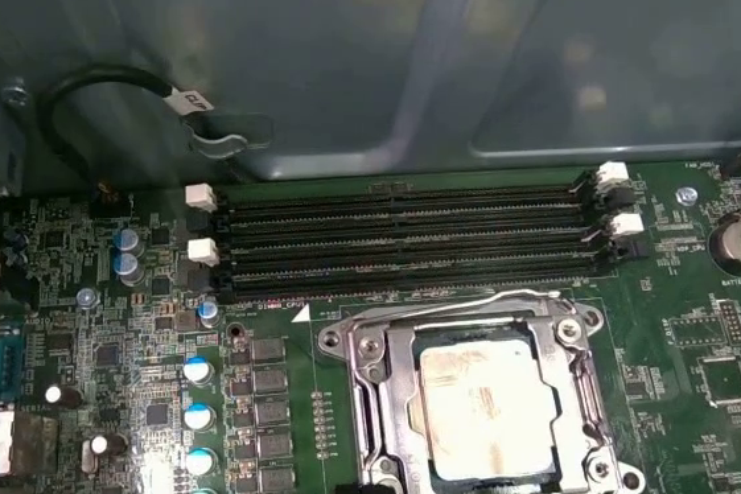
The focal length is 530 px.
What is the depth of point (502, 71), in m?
0.15
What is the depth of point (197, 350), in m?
0.18
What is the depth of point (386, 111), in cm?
17.1
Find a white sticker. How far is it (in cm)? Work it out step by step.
Position in the image: (186, 103)
Opposite edges: (164, 100), (210, 104)
Apparent size = √((210 - 164)² + (104 - 100)²) = 46 px
Real size ≈ 1.4 cm
Distance from the camera = focal length × real size / apparent size = 530 × 1.4 / 46 = 16.1 cm
